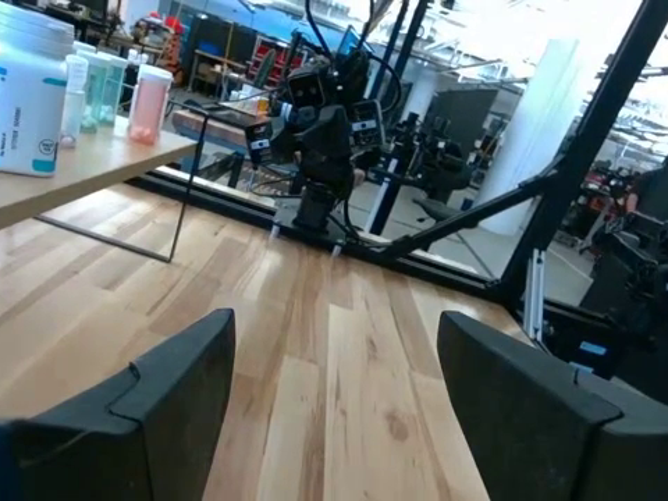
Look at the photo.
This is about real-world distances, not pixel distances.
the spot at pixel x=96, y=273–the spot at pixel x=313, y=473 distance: 300 millimetres
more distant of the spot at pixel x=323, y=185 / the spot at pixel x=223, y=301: the spot at pixel x=323, y=185
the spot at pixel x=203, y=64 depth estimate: 4399 millimetres
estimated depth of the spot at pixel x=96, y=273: 449 millimetres
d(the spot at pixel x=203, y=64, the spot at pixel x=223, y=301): 4505 millimetres
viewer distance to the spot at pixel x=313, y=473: 310 millimetres
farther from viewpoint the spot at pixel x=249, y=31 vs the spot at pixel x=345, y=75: the spot at pixel x=249, y=31
